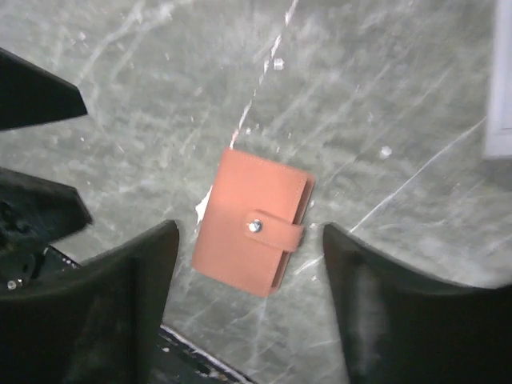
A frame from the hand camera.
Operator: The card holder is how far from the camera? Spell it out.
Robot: two hundred forty-five millimetres
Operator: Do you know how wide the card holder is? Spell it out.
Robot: eighty-one millimetres
